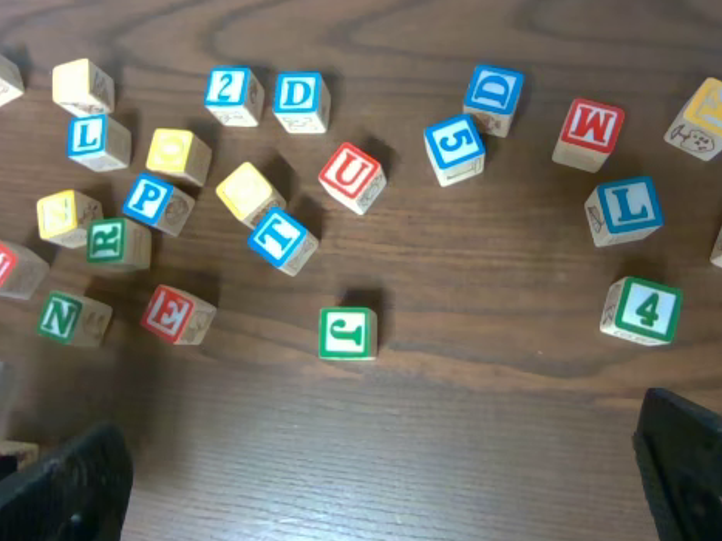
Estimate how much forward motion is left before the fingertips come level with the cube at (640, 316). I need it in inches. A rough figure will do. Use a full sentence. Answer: Ignoring sideways offset, the cube at (640, 316) is ahead of the fingertips along the gripper's axis by 6 in.
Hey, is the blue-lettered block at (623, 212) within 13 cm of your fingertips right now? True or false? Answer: false
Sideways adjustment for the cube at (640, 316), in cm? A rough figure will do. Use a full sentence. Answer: Lining my fingers up with the cube at (640, 316) takes a sideways move of 15 cm right.
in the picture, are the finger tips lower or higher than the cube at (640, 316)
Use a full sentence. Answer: The finger tips are lower in the picture.
